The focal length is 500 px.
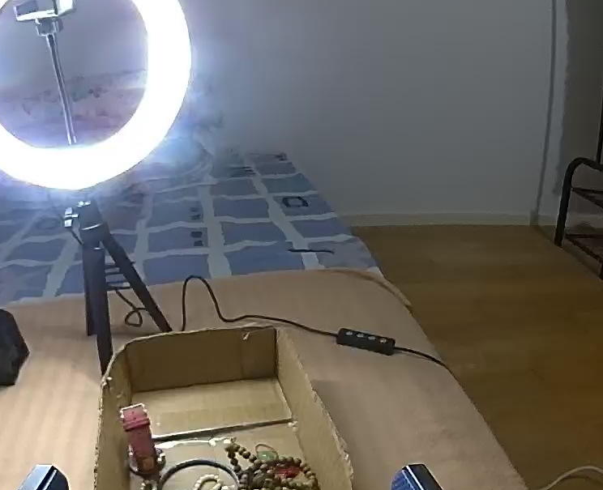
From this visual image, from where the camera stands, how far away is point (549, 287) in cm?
150.4

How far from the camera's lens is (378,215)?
76.65 inches

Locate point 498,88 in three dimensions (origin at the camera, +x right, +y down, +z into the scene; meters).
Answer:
(0.797, -0.651, 1.842)

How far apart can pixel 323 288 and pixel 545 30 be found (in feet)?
5.79

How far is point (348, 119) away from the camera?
178.0 cm

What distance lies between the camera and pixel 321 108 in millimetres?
1744

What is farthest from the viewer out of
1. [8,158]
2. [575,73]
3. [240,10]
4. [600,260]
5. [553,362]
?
[575,73]

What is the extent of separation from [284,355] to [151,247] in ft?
1.69

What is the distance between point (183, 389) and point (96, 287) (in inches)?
5.68

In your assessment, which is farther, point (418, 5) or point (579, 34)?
point (579, 34)

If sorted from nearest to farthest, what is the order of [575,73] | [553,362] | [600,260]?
1. [553,362]
2. [600,260]
3. [575,73]

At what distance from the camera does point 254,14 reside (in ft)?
5.16

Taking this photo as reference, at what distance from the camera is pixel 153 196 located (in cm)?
121.5

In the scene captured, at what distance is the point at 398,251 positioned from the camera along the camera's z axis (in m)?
1.73

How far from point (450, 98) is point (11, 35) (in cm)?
168.4

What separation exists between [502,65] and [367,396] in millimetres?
1756

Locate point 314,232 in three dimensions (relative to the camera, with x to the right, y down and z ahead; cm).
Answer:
(2.6, -2.6, 97.2)

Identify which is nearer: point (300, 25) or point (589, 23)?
point (300, 25)

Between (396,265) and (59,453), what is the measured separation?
4.415ft

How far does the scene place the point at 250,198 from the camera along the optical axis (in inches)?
47.47

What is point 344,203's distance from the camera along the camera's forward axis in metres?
1.90

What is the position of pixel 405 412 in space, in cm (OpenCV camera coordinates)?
(10.6, 16.1, 46.7)

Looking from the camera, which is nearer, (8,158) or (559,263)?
(8,158)
